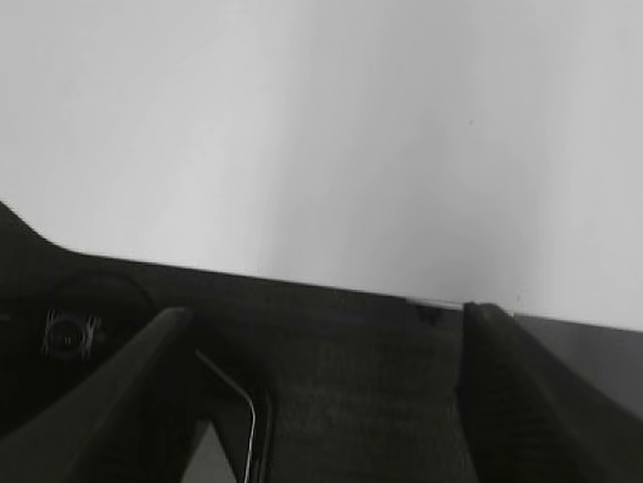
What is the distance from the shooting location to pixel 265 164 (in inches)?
11.15

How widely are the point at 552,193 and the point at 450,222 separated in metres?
0.049

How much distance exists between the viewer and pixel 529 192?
28.5 centimetres

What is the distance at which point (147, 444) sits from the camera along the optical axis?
0.093 metres

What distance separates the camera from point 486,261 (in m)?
0.284

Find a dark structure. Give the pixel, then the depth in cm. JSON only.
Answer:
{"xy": [335, 422], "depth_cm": 97.5}

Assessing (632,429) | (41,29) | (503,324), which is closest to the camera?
(632,429)

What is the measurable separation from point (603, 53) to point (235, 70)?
0.565ft

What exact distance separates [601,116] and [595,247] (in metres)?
0.062

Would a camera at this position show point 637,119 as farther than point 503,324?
Yes

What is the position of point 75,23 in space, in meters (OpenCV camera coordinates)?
(-0.111, -0.099, 0.281)

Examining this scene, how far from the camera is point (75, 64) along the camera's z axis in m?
0.281

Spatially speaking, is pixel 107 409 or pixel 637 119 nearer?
pixel 107 409

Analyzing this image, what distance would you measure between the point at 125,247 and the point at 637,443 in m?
0.244

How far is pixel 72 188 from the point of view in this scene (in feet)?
0.923

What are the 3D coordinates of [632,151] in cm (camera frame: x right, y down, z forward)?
(14.6, -4.2, 28.5)

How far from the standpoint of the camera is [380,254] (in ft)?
0.931

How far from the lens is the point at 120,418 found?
8.3 cm
